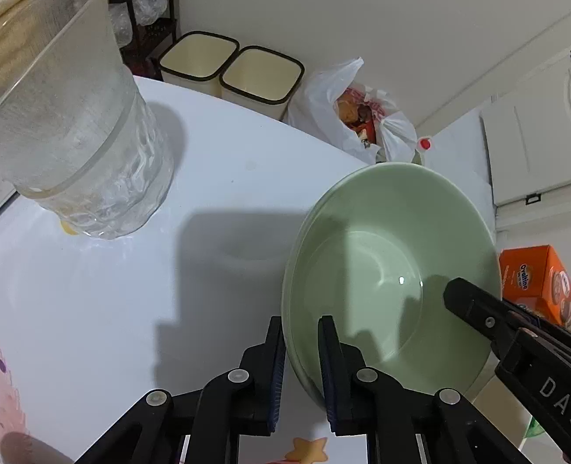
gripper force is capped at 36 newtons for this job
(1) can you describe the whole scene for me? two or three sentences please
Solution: a black gripper reaches in from the lower right toward a pale green cup over a white surface, with a clear glass at the upper left. beyond the edge of the surface there are two cream bins with dark rims and a white plastic bag with some stuff in it. an orange box sits over at the right side.
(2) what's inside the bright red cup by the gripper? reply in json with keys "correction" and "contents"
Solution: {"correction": "the cup by the gripper is pale green, not bright red", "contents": "it looks empty"}
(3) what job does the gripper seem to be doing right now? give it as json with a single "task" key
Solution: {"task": "seems to be grasping or handling a cup, maybe to pick it up or put it down"}
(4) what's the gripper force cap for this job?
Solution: the gripper force is capped at 36 newtons.
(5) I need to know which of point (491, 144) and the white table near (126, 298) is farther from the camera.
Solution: Point (491, 144).
